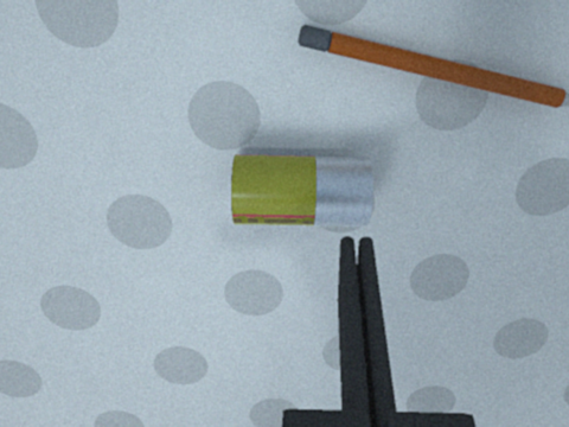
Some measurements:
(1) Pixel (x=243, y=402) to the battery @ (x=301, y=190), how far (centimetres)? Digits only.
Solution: 14
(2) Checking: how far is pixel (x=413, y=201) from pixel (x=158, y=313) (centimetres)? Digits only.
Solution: 13
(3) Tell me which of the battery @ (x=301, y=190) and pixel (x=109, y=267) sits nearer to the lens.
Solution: battery @ (x=301, y=190)
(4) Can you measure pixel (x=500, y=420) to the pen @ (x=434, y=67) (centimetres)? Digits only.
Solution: 21
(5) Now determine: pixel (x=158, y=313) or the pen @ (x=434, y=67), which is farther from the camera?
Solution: pixel (x=158, y=313)
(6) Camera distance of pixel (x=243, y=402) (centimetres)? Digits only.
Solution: 27
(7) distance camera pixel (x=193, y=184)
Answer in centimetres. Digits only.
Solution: 20
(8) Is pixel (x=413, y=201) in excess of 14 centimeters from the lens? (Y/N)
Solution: Y
